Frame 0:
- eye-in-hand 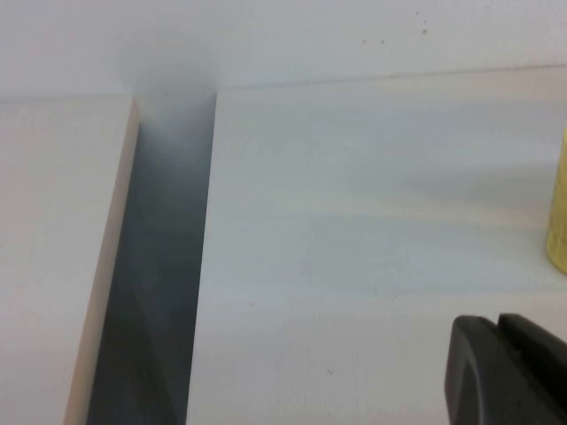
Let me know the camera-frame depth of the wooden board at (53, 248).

413 millimetres or so.

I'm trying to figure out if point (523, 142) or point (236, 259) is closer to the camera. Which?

That would be point (236, 259).

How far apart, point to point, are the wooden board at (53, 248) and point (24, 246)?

My estimate is 25 millimetres.

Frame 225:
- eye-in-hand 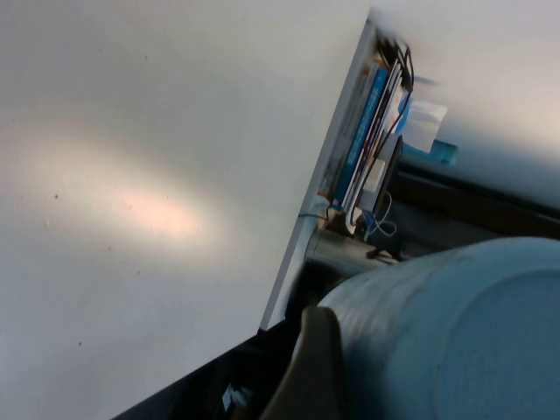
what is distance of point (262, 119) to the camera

I'd estimate 456 millimetres.

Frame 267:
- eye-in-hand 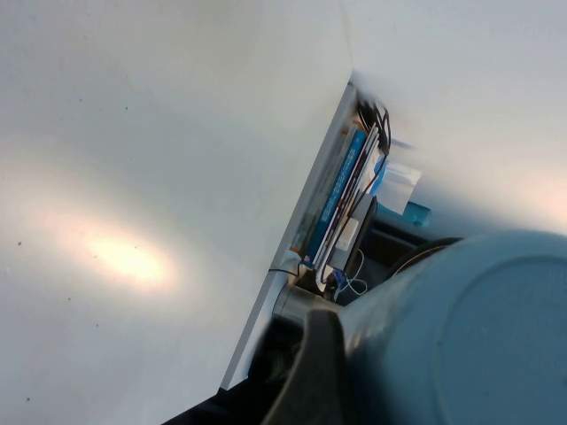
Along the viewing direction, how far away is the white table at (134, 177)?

Approximately 324 millimetres.

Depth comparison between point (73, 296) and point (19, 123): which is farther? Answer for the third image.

Point (73, 296) is further away.

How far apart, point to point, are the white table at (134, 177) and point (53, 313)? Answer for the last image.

Straight line: 89 millimetres.

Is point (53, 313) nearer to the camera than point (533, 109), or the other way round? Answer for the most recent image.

Pretty sure it's point (53, 313).

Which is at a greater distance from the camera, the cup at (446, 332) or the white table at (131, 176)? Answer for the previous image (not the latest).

The white table, it's more distant.

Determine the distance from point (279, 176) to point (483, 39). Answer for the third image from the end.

My estimate is 296 millimetres.

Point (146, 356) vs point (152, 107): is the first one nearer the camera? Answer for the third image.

No

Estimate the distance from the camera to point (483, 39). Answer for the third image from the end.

577 millimetres, roughly.

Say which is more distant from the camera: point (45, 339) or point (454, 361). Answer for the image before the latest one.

point (45, 339)

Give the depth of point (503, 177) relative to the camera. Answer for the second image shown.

Maybe 1040 millimetres.

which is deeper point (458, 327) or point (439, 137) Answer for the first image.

point (439, 137)

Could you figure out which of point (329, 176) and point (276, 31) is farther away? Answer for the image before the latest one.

Point (329, 176) is the farther one.

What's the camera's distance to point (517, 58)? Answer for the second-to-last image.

583 millimetres from the camera.

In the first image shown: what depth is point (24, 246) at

Approximately 418 millimetres.

